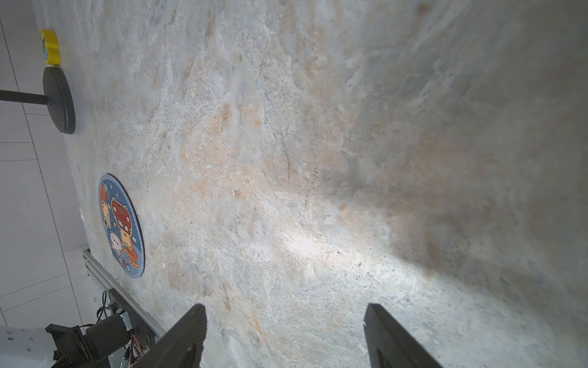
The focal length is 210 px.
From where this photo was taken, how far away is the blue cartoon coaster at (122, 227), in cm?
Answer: ~37.0 centimetres.
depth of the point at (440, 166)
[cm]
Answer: ~9.8 centimetres.
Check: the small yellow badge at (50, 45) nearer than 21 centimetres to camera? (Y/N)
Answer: N.
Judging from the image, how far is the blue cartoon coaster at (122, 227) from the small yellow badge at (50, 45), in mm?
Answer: ~337 millimetres.
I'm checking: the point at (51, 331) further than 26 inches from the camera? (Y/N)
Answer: N.
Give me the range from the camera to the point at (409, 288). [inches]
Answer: ~4.6 inches.
